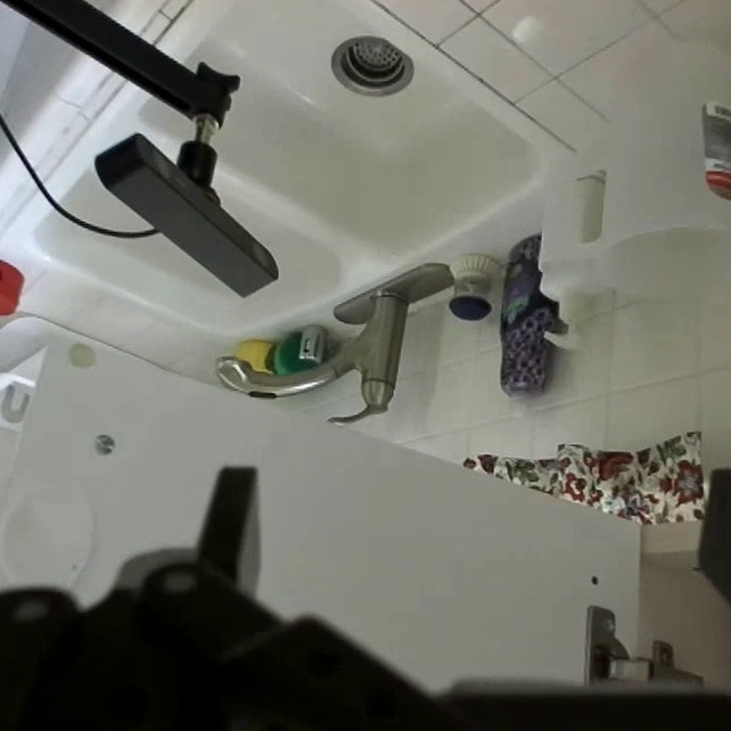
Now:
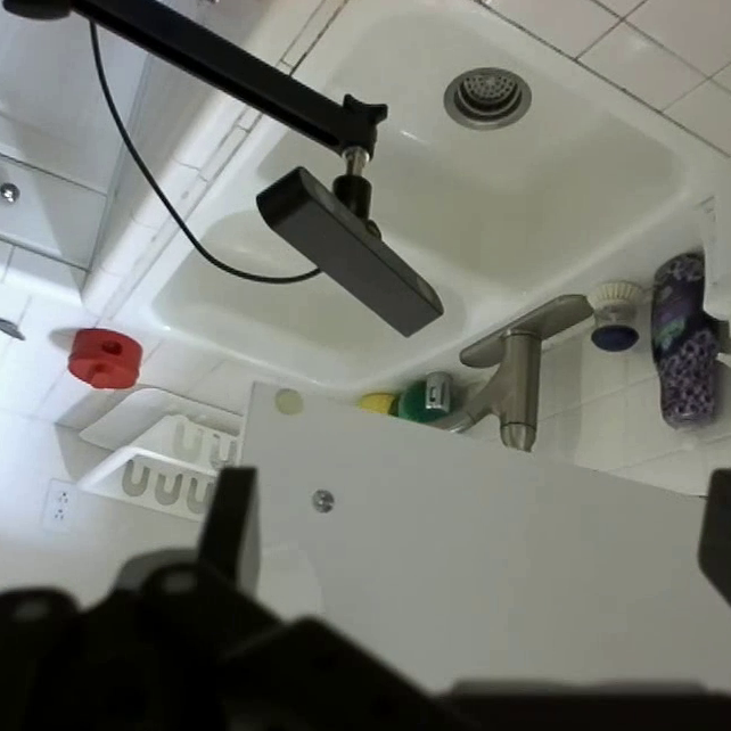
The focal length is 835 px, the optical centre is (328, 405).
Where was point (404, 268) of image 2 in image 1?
[242, 234]
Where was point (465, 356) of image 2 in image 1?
[338, 312]
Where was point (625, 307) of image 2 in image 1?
[482, 280]
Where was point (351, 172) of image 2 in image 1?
[199, 138]
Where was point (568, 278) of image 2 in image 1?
[435, 247]
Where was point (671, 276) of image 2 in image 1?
[523, 255]
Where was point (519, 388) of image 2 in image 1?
[382, 348]
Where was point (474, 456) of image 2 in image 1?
[248, 413]
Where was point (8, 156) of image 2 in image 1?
out of view
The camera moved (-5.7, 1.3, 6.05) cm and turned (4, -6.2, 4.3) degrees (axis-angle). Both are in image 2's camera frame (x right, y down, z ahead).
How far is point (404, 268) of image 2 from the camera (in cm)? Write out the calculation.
Same point in image 1: (242, 234)
Lens distortion: small
With the camera's turn undone = (242, 234) rotated by (-4, 6.2, -4.3) degrees = (323, 298)
Parallax in x = 323 - 404 = -81 px
Pixels from centre = 323 - 328 = -5 px
Depth = (focal length * move right - pixels from centre * move ahead) / parallax = (835 * (-5.7) - (-5) * 6.05) / (-81) = (-4759.5 - (-30.25)) / (-81) = -4729.25 / (-81) = 58.4 cm
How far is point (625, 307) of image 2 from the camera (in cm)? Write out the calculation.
Same point in image 1: (482, 280)
Lens distortion: small
With the camera's turn undone = (482, 280) rotated by (-4, 6.2, -4.3) degrees = (568, 322)
Parallax in x = 568 - 625 = -57 px
Pixels from centre = 568 - 328 = 240 px
Depth = (focal length * move right - pixels from centre * move ahead) / parallax = (835 * (-5.7) - 240 * 6.05) / (-57) = (-4759.5 - 1452) / (-57) = -6211.5 / (-57) = 109.0 cm
